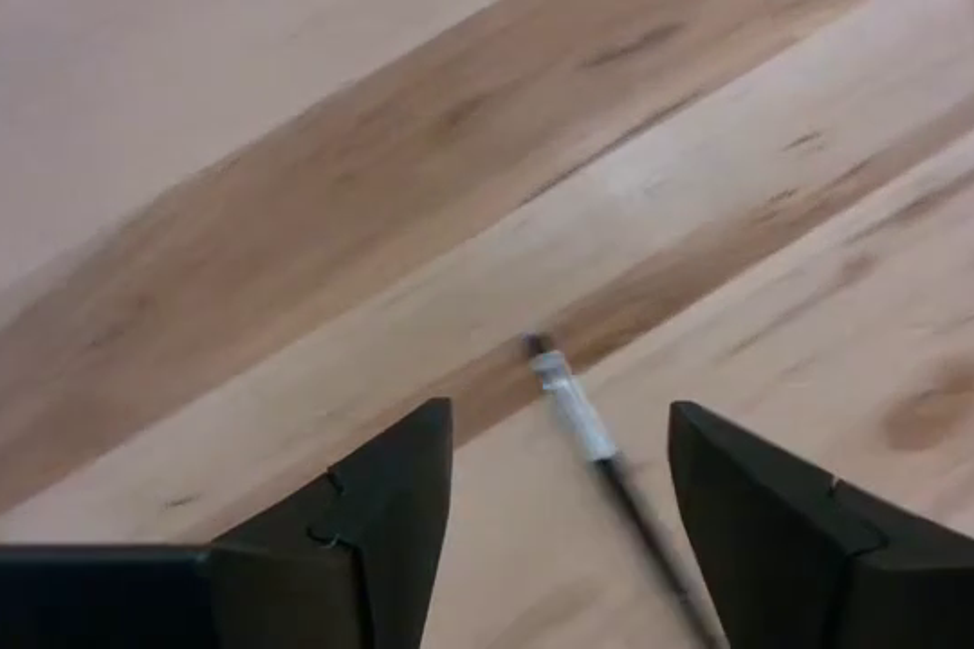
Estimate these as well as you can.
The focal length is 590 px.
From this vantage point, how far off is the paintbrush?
153mm

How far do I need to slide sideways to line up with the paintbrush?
5mm to the right

